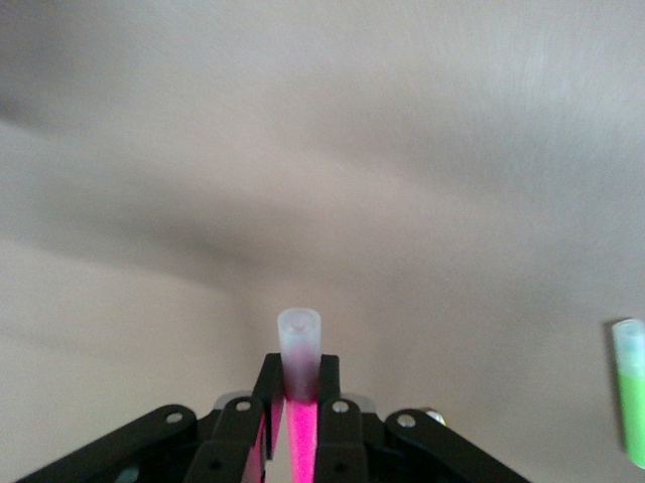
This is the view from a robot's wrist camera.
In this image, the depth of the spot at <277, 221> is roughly 207 millimetres.
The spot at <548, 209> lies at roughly 199 millimetres from the camera.
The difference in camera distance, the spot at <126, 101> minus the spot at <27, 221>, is -31 millimetres.
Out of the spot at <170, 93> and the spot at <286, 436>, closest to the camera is the spot at <170, 93>.
